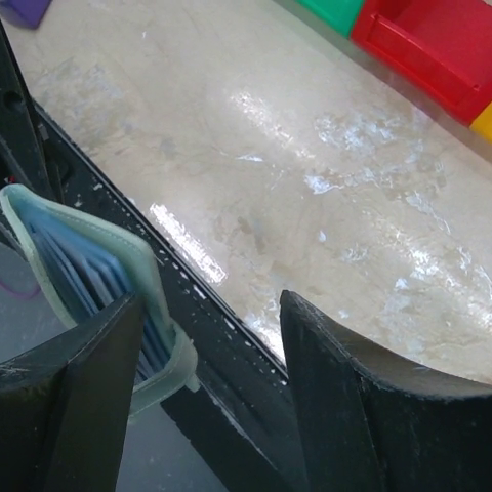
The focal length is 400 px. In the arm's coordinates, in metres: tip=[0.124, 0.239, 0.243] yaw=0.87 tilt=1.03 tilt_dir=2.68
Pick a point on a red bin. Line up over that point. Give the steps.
Red bin: at (458, 48)
Spot straight below the gripper: (305, 299)
Gap right in the image ≈ 0.131 m
Gap up in the image ≈ 0.203 m
Image right, in the arm's axes = (cos(yaw), sin(yaw)) = (cos(0.87), sin(0.87)) = (0.645, 0.764)
Image up, in the arm's axes = (-sin(yaw), cos(yaw)) = (-0.764, 0.645)
Move = gap right * image right + gap up * image up = 0.131 * (0.645, 0.764) + 0.203 * (-0.764, 0.645) = (-0.071, 0.231) m
Target = tip + move = (0.124, 0.239) + (-0.071, 0.231) = (0.053, 0.470) m
Distance to move = sqrt((-0.071)^2 + 0.231^2) = 0.242 m
Lined up already (within 0.02 m)? 0.242 >= 0.02, so no
